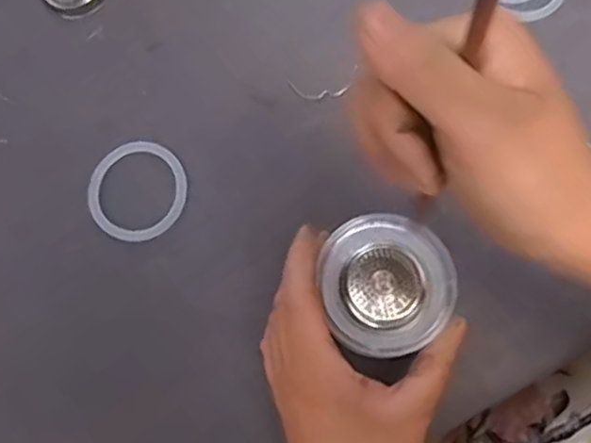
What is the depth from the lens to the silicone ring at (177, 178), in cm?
39.9
